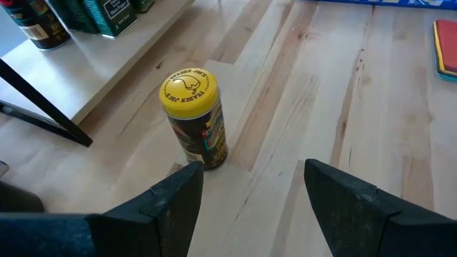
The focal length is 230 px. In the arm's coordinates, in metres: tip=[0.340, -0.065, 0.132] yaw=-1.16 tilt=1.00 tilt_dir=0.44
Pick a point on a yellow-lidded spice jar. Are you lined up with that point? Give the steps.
Yellow-lidded spice jar: at (189, 96)
Spot straight below the gripper: (247, 239)
Gap right in the picture ~ -0.043 m
Gap up in the picture ~ 0.077 m
Picture right, in the arm's axes = (cos(yaw), sin(yaw)) = (cos(-1.16), sin(-1.16)) = (0.399, -0.917)
Picture up, in the arm's axes = (-sin(yaw), cos(yaw)) = (0.917, 0.399)
Move = gap right * picture right + gap up * picture up = -0.043 * (0.399, -0.917) + 0.077 * (0.917, 0.399) = (0.053, 0.070) m
Target = tip + move = (0.340, -0.065) + (0.053, 0.070) = (0.393, 0.005) m
Length of the move = sqrt(0.053**2 + 0.070**2) = 0.088 m
Lined up (within 0.02 m)? 0.088 >= 0.02, so no
